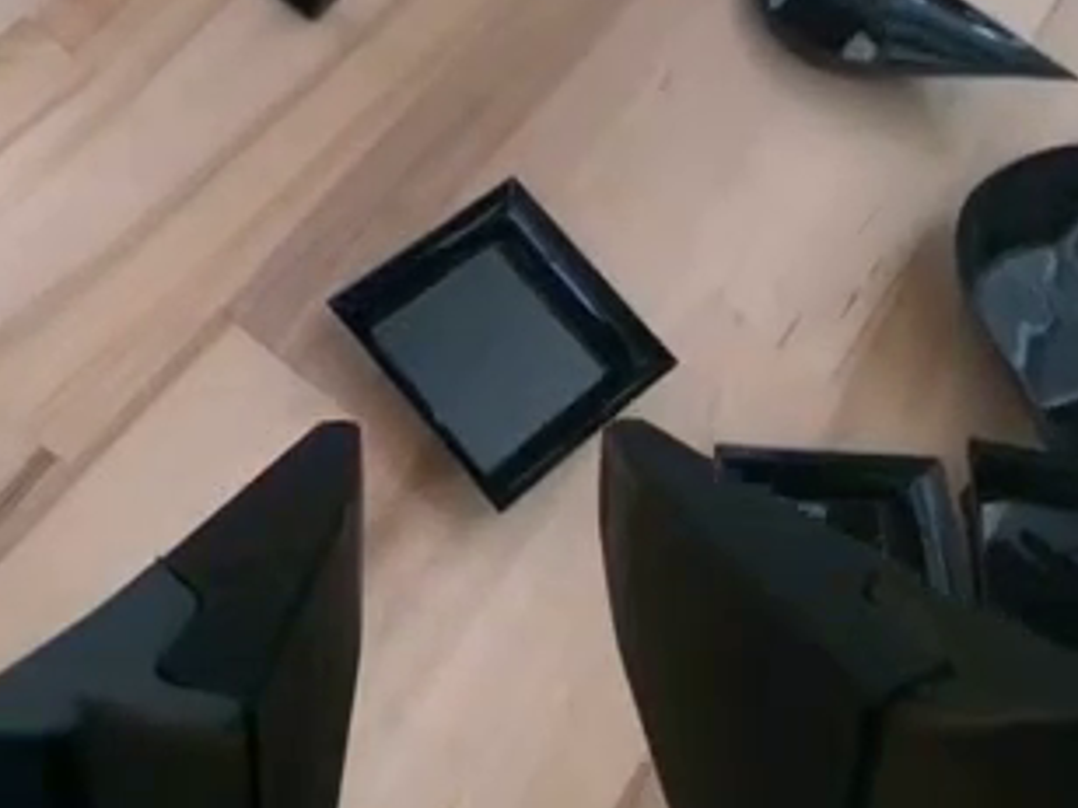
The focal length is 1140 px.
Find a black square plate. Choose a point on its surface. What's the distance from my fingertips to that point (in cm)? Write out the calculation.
Where the fingertips would meet: pixel (491, 482), depth ≈ 11.0 cm
Black square plate: pixel (491, 320), depth ≈ 27.8 cm
Ahead = object depth − fingertip depth = 27.8 − 11.0 = 16.8 cm
Right of the fingertips ≈ 1.6 cm
Down from the fingertips ≈ -1.0 cm
Distance = √(ahead² + right² + down²) = √(16.8² + 1.6² + (-1.0)²) = 16.9 cm
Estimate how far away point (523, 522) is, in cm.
26.6
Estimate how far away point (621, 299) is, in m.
0.283
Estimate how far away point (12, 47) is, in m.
0.291
